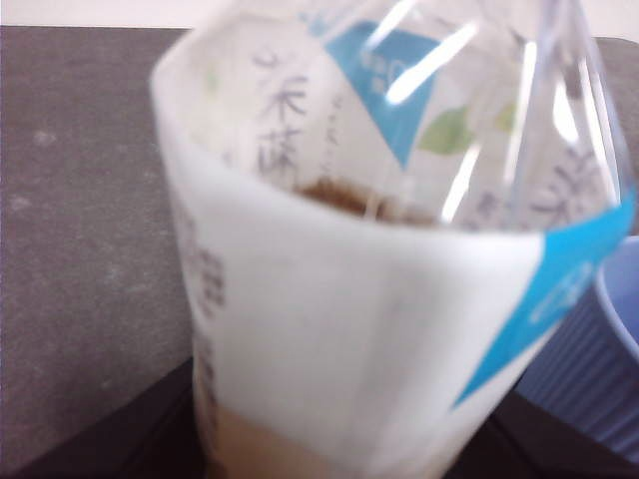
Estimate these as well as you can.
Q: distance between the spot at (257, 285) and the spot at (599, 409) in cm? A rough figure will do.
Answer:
10 cm
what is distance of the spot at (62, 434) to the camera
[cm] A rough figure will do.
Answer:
18 cm
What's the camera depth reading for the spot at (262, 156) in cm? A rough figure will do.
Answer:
26 cm
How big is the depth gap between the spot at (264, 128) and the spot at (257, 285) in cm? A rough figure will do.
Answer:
12 cm
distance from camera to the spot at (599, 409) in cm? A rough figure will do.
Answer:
13 cm
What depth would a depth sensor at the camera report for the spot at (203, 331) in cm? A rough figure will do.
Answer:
15 cm
